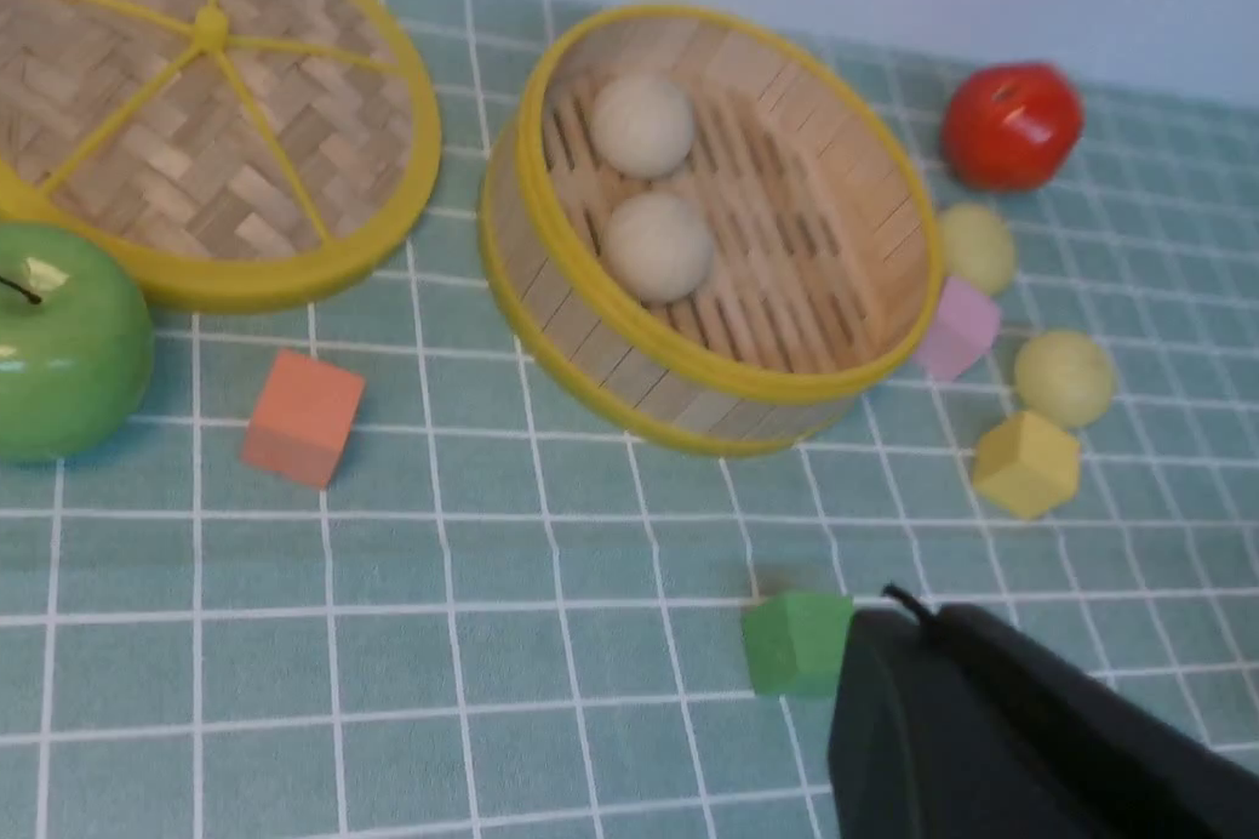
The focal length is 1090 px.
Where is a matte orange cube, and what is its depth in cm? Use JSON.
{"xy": [305, 410], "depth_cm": 40.7}
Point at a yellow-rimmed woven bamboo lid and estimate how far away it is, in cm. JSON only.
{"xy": [187, 107], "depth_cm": 45.7}
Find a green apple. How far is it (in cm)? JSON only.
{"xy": [26, 321], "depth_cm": 34.7}
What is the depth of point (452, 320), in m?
0.499
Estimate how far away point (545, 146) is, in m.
0.531
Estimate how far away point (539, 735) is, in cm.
41.5
